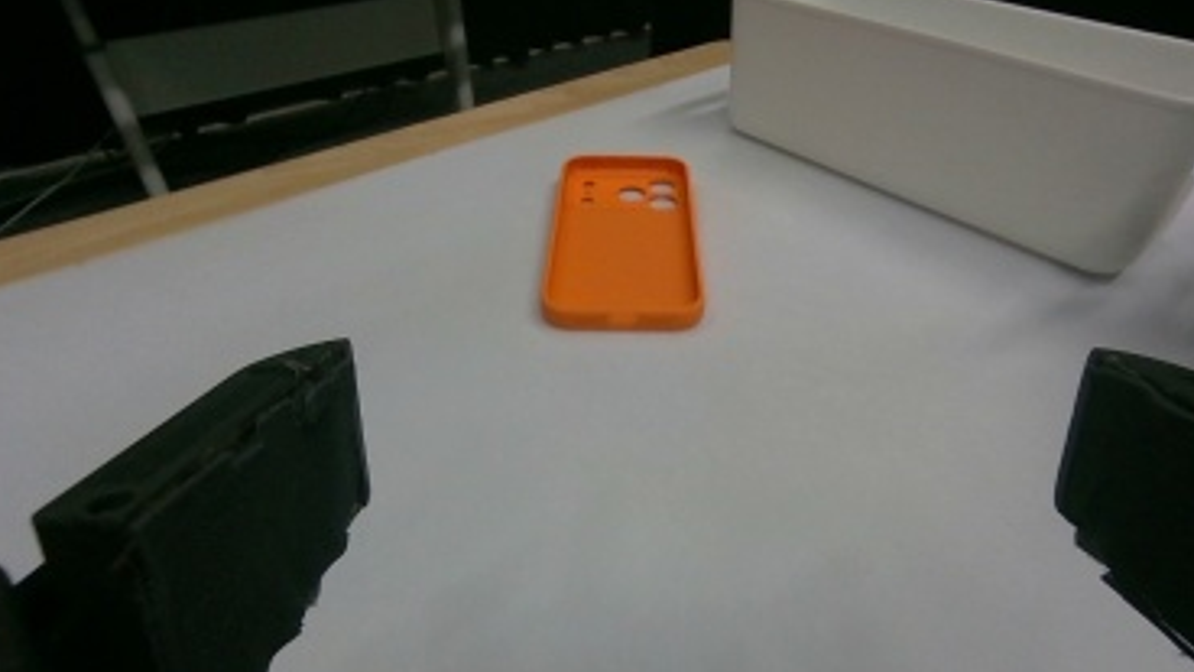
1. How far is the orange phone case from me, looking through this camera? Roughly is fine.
Estimated at 36 centimeters.
